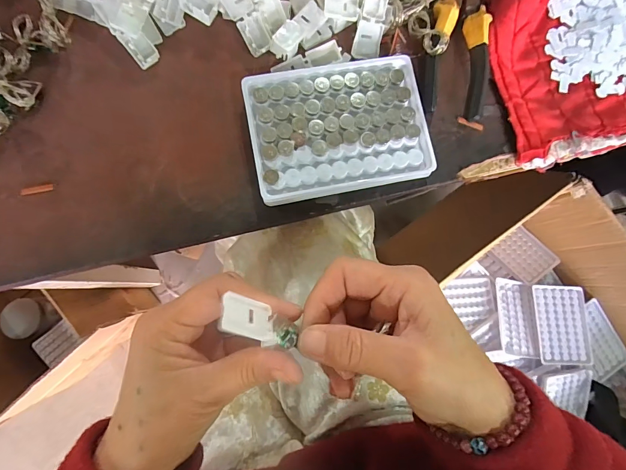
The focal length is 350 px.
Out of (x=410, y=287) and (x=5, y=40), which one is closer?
(x=410, y=287)

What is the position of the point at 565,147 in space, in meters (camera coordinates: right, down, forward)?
(0.201, -0.069, 0.281)

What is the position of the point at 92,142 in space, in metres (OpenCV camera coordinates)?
(-0.167, -0.070, 0.269)

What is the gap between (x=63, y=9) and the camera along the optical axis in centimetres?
27.4

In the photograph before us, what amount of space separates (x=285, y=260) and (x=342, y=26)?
199 millimetres

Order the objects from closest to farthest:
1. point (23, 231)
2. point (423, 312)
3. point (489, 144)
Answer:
point (423, 312)
point (23, 231)
point (489, 144)

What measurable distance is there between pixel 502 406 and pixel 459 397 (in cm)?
3.1

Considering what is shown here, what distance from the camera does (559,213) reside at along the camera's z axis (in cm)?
58.3

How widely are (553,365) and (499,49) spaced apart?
0.53 metres

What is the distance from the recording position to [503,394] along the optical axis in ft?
0.60

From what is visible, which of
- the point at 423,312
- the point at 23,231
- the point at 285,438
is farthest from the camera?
the point at 285,438

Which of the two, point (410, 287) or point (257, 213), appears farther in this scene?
point (257, 213)

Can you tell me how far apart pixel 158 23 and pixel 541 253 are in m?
0.70

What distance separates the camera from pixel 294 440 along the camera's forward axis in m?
0.35

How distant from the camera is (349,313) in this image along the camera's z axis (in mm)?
206

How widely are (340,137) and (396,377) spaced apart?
170mm

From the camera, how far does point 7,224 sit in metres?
0.26

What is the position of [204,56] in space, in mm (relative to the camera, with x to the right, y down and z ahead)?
(-87, -143, 283)

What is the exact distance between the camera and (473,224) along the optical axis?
65.1 centimetres

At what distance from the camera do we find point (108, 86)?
0.27 meters

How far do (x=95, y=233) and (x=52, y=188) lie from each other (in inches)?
1.94

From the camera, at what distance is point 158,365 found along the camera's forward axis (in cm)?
17.8

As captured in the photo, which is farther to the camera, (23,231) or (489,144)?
(489,144)
